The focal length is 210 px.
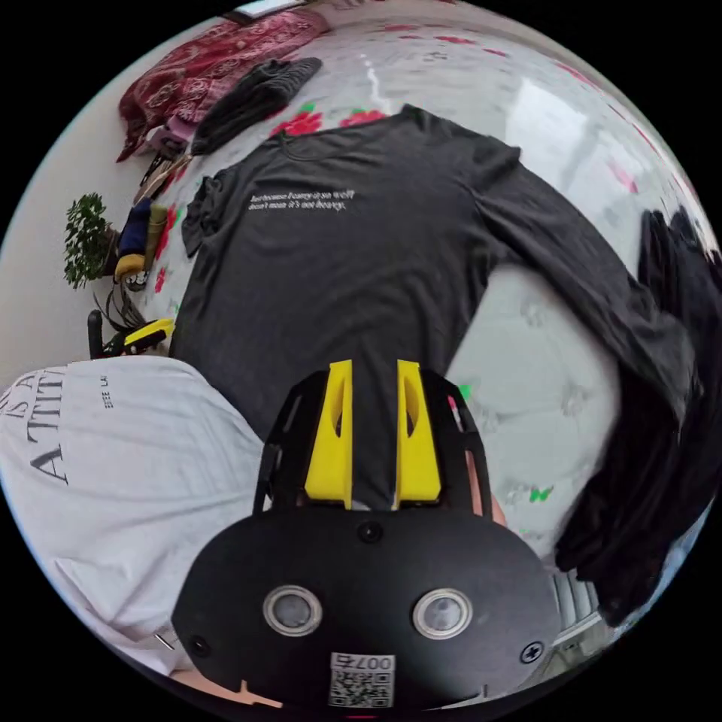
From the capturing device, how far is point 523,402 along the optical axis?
22.5cm

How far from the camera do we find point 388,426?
0.280 m

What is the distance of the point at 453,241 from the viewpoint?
0.723 ft

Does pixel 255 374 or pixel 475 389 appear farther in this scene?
pixel 255 374

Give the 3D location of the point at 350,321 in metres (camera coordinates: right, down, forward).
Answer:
(-0.016, -0.065, 0.283)

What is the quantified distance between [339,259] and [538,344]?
11.42 inches

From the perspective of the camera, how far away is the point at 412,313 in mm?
253

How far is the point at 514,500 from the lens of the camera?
0.780 ft

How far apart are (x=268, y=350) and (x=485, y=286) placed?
0.334 m

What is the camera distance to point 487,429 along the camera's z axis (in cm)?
24.4

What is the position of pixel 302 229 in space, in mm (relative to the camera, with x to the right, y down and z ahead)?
(-95, -224, 290)

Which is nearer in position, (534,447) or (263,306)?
(534,447)

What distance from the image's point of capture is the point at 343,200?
0.263 meters

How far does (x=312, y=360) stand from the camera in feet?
1.014

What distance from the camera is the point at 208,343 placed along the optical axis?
387 mm

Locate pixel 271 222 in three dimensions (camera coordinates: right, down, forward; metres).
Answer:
(-0.164, -0.264, 0.307)

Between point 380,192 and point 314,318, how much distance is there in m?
0.214

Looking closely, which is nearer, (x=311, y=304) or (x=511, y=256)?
(x=511, y=256)

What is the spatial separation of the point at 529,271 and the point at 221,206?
61.3cm

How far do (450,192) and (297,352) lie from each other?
322mm

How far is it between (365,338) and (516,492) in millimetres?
326
